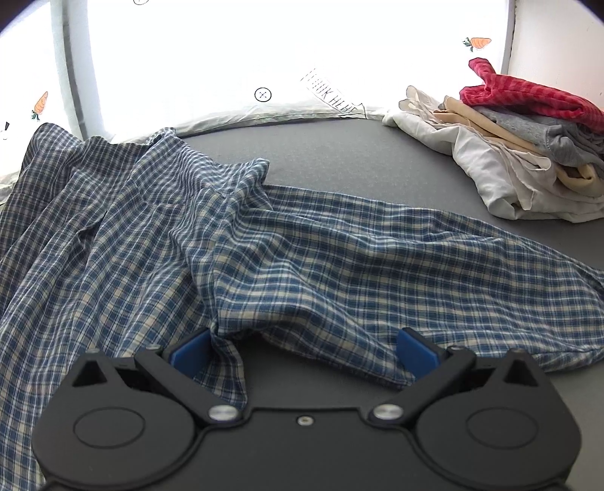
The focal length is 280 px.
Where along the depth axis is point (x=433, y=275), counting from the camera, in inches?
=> Roughly 6.9 in.
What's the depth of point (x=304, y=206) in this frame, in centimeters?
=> It's roughly 23.2 cm from the lens.
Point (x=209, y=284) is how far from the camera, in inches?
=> Estimated at 5.7 in.
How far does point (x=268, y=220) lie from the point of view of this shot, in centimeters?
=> Estimated at 18.7 cm.
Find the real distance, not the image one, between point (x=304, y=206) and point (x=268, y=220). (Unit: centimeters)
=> Best guess: 5.4 cm.
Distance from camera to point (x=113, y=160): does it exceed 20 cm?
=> Yes
